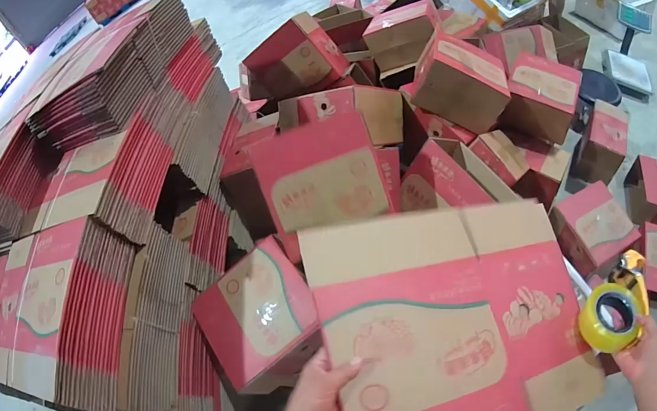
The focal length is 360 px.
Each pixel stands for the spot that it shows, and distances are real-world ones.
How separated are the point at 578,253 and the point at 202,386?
1325mm

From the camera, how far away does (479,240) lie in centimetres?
52.0

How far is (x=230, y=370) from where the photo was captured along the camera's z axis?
75.9 cm

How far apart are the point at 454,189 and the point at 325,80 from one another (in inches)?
25.64

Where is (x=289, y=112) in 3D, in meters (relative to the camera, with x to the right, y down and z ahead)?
(-0.121, -0.283, 1.074)

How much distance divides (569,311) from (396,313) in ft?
1.00

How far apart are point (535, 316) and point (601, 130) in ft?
3.99

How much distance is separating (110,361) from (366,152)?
2.347 ft

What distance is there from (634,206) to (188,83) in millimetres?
1833

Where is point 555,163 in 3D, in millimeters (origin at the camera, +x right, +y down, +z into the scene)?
(823, -182, 1138)

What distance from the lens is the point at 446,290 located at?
1.565ft

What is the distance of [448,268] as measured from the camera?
49.7 cm

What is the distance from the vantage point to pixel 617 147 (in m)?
1.16

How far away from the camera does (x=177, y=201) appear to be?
98.0 centimetres

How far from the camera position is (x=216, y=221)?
1094 millimetres

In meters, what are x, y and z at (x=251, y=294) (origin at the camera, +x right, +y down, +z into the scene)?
(-0.185, 0.204, 0.825)

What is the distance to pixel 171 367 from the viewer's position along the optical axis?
2.446ft

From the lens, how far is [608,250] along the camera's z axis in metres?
1.01
